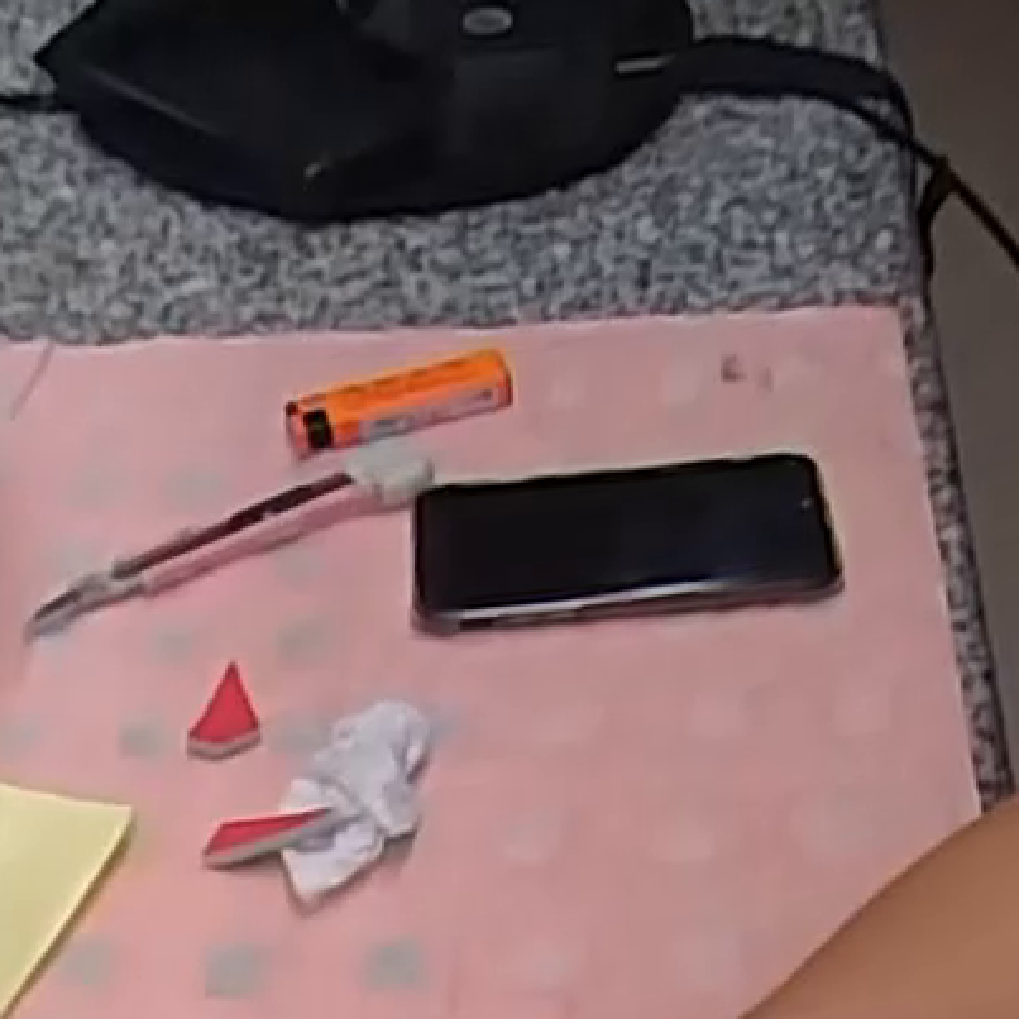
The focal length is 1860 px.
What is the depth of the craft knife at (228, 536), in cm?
63.0
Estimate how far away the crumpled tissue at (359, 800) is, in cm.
53.6
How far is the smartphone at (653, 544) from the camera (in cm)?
61.2
